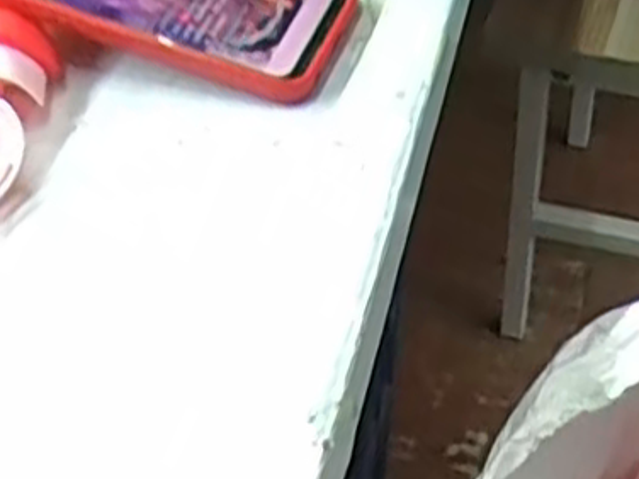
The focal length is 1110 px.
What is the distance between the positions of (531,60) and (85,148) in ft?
1.93

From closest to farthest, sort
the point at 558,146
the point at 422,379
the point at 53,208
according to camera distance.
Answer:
the point at 53,208 → the point at 422,379 → the point at 558,146

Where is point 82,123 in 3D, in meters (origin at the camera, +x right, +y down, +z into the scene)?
(-0.091, -0.045, 0.432)

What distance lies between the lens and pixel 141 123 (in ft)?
1.41

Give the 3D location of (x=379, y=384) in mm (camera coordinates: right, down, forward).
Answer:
(56, 134, 1029)

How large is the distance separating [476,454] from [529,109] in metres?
0.37

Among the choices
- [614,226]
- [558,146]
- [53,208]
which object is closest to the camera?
[53,208]

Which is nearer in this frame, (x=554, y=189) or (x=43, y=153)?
(x=43, y=153)

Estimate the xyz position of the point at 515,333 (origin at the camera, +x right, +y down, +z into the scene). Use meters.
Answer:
(0.222, 0.107, 1.250)

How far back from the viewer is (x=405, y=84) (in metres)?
0.43

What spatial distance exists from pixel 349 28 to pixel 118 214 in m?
0.13

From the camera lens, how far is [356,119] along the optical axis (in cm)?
41.7

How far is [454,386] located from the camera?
47.01 inches

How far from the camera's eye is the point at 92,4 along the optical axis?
0.43 meters

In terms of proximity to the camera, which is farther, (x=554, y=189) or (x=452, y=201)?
(x=554, y=189)

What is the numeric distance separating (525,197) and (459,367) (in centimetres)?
23.0

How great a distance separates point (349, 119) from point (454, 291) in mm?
877

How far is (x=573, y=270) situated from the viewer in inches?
47.63

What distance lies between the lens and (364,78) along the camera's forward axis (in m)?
0.44

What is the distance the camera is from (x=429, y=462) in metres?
1.13

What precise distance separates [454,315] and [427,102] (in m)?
0.85

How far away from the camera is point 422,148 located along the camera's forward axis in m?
0.41

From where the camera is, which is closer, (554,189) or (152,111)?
(152,111)
